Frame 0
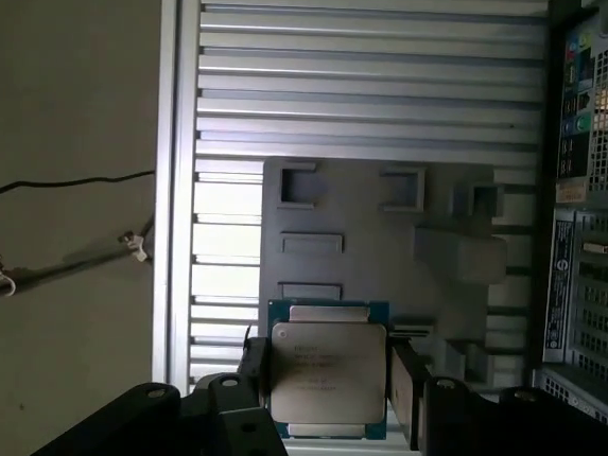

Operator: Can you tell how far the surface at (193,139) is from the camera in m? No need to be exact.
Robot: 0.40 m
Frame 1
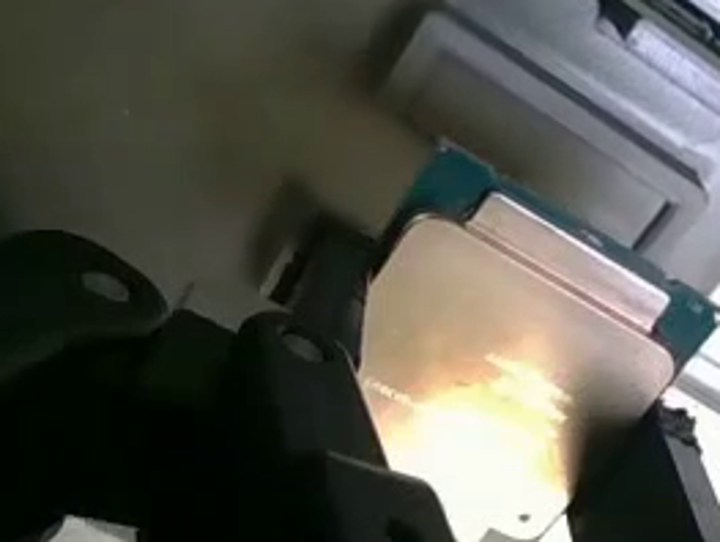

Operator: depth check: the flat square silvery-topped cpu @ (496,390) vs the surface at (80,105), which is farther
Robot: The surface at (80,105)
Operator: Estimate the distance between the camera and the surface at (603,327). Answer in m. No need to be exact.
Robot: 0.14 m
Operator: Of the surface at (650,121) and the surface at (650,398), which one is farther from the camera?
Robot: The surface at (650,121)
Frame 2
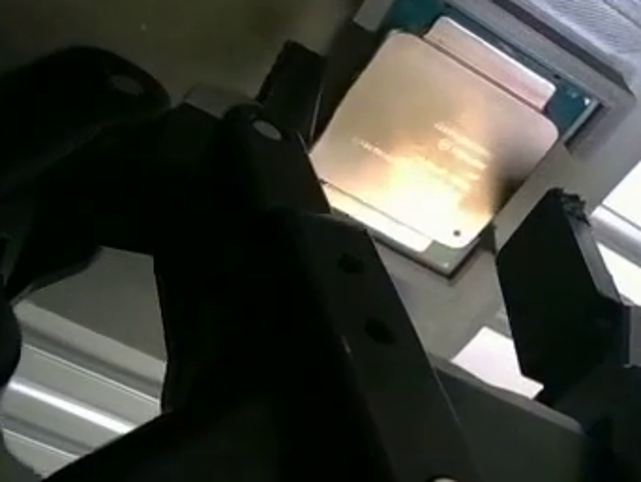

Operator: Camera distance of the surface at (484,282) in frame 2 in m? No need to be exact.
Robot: 0.18 m
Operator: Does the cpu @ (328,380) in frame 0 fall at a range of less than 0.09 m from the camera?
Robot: No
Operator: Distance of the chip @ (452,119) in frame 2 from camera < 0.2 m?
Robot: Yes
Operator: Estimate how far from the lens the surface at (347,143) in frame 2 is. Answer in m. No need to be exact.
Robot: 0.15 m
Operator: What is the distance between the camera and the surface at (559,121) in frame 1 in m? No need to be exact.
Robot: 0.19 m
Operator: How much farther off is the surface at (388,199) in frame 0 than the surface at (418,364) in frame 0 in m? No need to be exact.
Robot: 0.26 m
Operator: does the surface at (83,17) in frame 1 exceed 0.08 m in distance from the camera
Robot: Yes
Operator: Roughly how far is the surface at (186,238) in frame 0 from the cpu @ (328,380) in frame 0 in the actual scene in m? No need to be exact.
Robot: 0.28 m
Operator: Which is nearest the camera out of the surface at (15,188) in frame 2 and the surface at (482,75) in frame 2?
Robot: The surface at (15,188) in frame 2
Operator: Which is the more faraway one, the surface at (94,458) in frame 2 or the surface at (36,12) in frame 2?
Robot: The surface at (36,12) in frame 2
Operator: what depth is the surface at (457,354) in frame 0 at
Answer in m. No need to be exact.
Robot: 0.37 m
